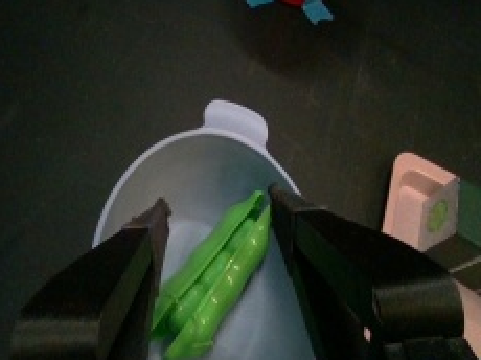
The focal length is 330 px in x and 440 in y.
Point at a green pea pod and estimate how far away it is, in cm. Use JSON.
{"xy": [197, 335], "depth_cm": 15.9}
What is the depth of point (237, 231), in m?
0.182
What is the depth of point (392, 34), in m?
0.300
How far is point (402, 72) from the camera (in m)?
0.285
